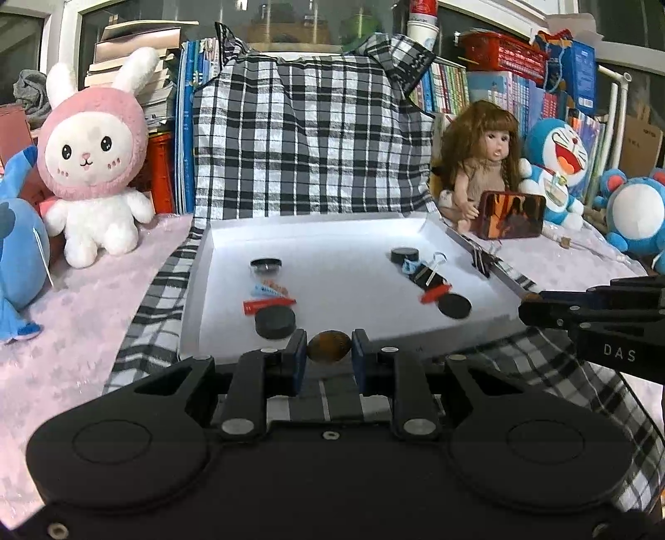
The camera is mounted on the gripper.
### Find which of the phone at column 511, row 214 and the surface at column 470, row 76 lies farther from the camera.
It would be the surface at column 470, row 76.

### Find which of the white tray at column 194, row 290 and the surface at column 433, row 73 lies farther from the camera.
It would be the surface at column 433, row 73.

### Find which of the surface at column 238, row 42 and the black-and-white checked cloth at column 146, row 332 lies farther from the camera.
It would be the surface at column 238, row 42.

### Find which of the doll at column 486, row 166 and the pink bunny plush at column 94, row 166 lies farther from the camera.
It would be the doll.

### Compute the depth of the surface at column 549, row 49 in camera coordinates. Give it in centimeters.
I'd say 52.8cm.

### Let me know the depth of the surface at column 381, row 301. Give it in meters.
Estimated at 0.291m.

